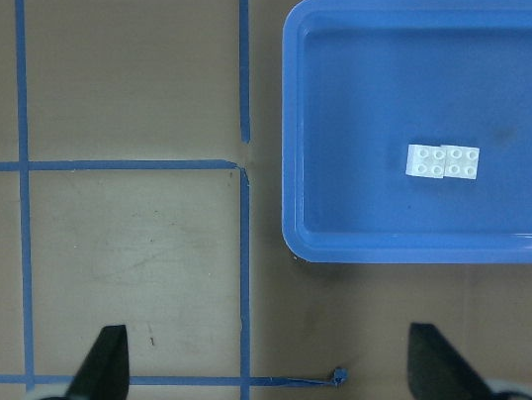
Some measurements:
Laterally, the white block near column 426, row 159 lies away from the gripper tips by 7 in right.
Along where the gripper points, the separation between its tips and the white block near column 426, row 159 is 12 in.
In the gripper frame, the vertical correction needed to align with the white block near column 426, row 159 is 1 in up.
